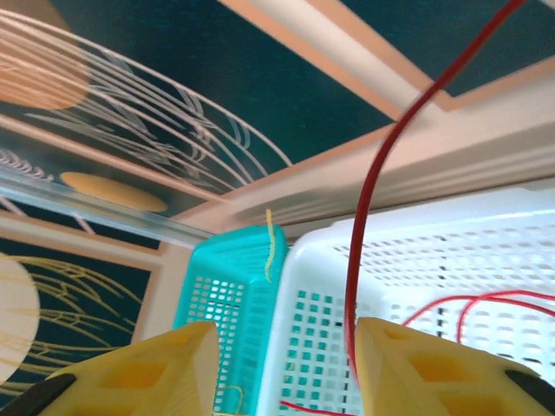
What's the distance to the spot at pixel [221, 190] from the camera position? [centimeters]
around 47.5 cm
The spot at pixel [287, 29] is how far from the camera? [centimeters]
around 18.8 cm
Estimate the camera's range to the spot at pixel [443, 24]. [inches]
around 6.6 in
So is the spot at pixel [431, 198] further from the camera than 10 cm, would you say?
yes
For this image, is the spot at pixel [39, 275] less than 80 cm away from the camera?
yes
